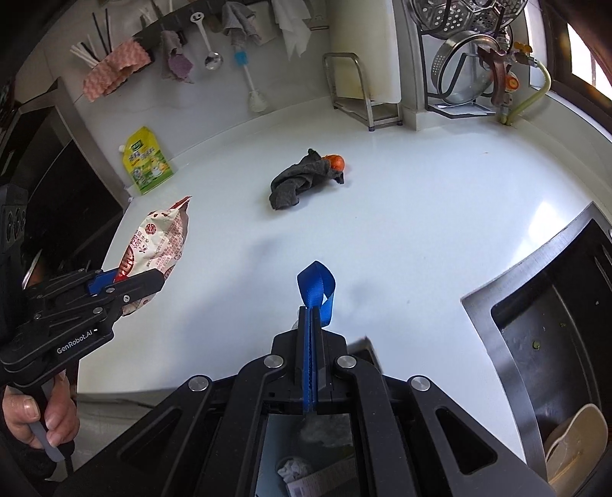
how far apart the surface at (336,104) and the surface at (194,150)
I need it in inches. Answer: The distance is about 15.8 inches.
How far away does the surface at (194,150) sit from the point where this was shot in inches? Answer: Depth: 21.3 inches.
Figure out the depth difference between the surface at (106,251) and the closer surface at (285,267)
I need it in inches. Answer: My estimate is 6.7 inches.
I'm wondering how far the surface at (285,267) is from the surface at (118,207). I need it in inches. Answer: Estimated: 23.9 inches.
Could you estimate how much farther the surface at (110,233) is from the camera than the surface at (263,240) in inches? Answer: Just about 7.6 inches.
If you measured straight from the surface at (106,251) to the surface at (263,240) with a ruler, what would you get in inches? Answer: About 18.3 inches apart.
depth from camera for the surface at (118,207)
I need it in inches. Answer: 20.0 inches from the camera.
